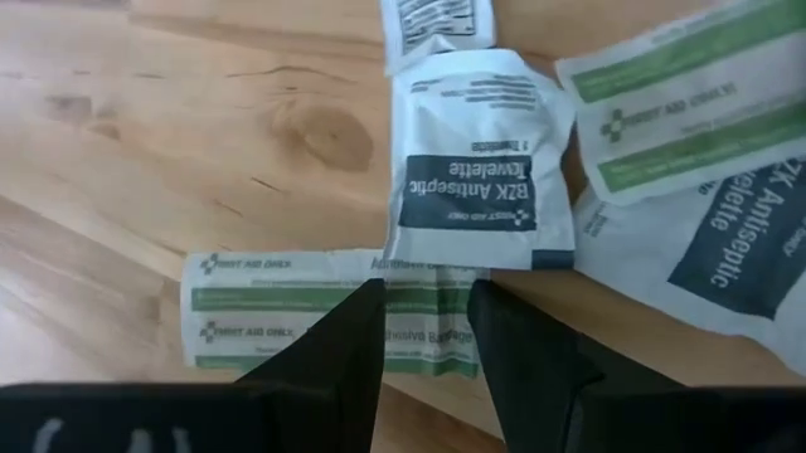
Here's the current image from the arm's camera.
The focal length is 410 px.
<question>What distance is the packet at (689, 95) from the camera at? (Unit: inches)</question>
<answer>I'd say 3.2 in.</answer>
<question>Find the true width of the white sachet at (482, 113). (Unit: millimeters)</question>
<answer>Close to 39 mm.</answer>
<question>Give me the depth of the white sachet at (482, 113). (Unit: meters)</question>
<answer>0.093 m, roughly.</answer>
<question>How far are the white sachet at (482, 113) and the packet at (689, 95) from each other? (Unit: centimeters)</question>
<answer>Estimated: 4.1 cm.</answer>
